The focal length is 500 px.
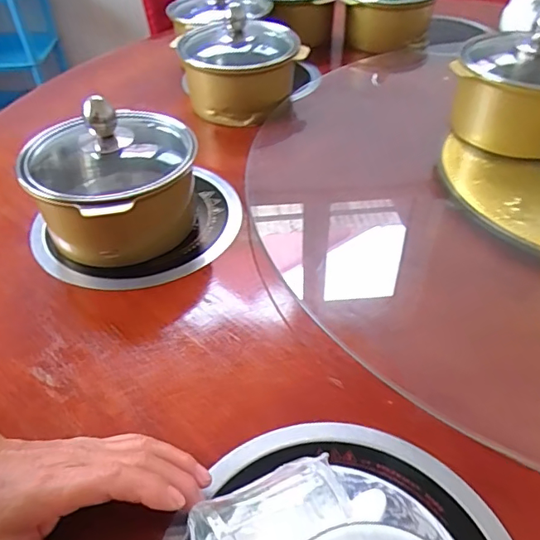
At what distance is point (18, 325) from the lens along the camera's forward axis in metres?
0.428

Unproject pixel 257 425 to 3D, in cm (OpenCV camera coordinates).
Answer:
(-0.9, 11.2, 35.7)

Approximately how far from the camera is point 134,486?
0.886 ft

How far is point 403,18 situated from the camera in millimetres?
870

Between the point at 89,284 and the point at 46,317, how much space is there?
4.9cm

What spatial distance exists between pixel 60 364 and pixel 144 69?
57.0 centimetres

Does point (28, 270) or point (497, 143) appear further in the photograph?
point (497, 143)

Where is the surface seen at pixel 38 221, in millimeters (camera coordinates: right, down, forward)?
(-242, -51, 517)

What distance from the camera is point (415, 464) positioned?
1.117 feet

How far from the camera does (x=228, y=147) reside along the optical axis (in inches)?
27.69

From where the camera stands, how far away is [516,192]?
1.753 feet

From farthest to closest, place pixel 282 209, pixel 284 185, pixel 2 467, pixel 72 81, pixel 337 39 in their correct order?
1. pixel 282 209
2. pixel 284 185
3. pixel 337 39
4. pixel 72 81
5. pixel 2 467

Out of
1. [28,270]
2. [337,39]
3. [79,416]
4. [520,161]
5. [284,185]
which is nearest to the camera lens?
[79,416]

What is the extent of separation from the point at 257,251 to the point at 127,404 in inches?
7.55

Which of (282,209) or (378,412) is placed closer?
(378,412)

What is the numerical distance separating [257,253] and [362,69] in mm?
529

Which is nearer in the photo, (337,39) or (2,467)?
(2,467)

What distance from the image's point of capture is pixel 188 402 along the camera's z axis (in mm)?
377

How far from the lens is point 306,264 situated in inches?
92.64

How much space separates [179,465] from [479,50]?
58.7 centimetres

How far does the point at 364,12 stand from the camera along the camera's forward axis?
859 mm

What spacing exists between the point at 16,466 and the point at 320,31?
867mm

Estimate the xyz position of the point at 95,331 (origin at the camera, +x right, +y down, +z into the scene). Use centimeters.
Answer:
(-14.8, 5.3, 42.1)
